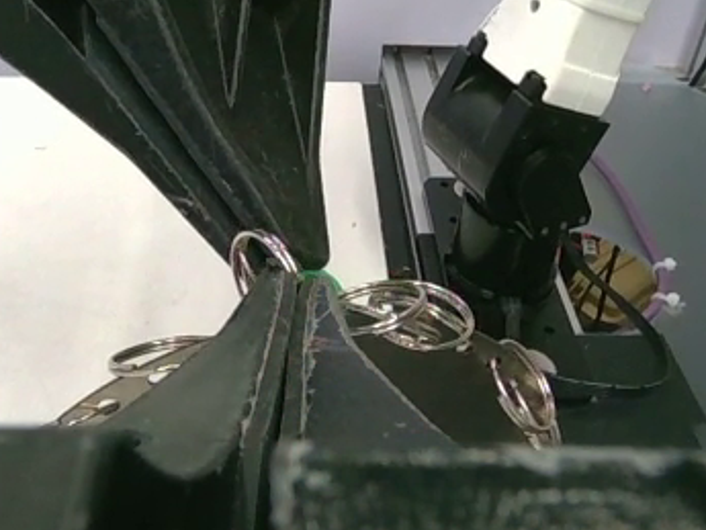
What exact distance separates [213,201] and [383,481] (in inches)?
5.35

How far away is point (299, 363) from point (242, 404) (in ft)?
0.046

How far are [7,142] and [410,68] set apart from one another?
348 mm

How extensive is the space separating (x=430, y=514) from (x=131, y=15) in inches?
5.56

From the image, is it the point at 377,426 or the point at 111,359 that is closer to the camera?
the point at 377,426

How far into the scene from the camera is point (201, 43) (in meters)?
0.166

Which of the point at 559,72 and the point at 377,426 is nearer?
the point at 377,426

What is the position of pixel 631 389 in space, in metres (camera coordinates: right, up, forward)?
(0.150, -0.067, 0.445)

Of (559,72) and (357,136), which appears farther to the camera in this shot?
(357,136)

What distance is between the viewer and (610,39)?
0.387 m

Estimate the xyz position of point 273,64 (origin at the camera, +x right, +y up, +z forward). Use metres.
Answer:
(-0.019, 0.047, 0.185)

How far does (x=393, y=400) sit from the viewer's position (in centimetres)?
8.9

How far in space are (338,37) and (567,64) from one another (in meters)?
0.374

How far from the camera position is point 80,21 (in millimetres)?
161

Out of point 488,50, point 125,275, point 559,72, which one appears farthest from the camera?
point 125,275

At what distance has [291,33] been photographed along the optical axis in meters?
0.192

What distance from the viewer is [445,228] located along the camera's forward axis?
53.5 cm

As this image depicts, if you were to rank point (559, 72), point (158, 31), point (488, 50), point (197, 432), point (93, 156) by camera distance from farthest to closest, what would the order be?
point (93, 156) > point (488, 50) > point (559, 72) > point (158, 31) > point (197, 432)

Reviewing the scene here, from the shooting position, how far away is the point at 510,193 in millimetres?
420

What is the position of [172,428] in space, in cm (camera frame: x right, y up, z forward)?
(-1.7, -1.6, 7.9)

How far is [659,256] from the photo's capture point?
546 millimetres

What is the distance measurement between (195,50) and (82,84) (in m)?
0.025

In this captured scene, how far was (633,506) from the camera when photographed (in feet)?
0.110
